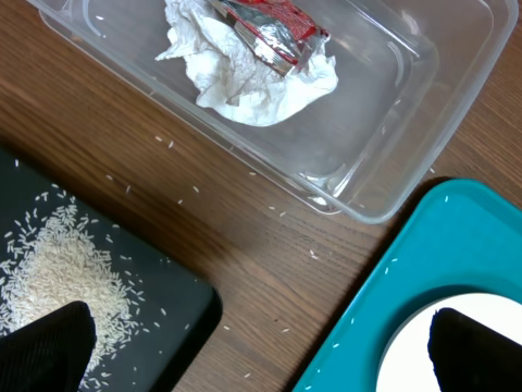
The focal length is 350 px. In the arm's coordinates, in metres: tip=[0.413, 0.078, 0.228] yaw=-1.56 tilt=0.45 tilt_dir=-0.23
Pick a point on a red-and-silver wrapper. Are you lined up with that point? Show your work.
Red-and-silver wrapper: at (282, 36)
Where the gripper would land: (234, 227)
Offset right in the image ≈ 0.034 m
Offset up in the image ≈ 0.152 m
Image right, in the arm's axes = (cos(yaw), sin(yaw)) = (cos(-1.56), sin(-1.56)) = (0.011, -1.000)
Image up, in the arm's axes = (-sin(yaw), cos(yaw)) = (1.000, 0.011)
Move = offset right × image right + offset up × image up = 0.034 × (0.011, -1.000) + 0.152 × (1.000, 0.011) = (0.152, -0.032) m
Goal = tip + move = (0.413, 0.078) + (0.152, -0.032) = (0.565, 0.046) m
Length of the move = √(0.152² + (-0.032)²) = 0.155 m
Lined up (within 0.02 m)? 0.155 ≥ 0.02, so no
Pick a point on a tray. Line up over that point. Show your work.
Tray: at (471, 246)
Where the gripper would land: (234, 227)
Offset right in the image ≈ 0.233 m
Offset up in the image ≈ -0.020 m
Image right, in the arm's axes = (cos(yaw), sin(yaw)) = (cos(-1.56), sin(-1.56)) = (0.011, -1.000)
Image up, in the arm's axes = (-sin(yaw), cos(yaw)) = (1.000, 0.011)
Move = offset right × image right + offset up × image up = 0.233 × (0.011, -1.000) + (-0.020) × (1.000, 0.011) = (-0.017, -0.233) m
Goal = tip + move = (0.413, 0.078) + (-0.017, -0.233) = (0.396, -0.155) m
Length of the move = √((-0.017)² + (-0.233)²) = 0.234 m
Already lined up (within 0.02 m)? 0.234 ≥ 0.02, so no
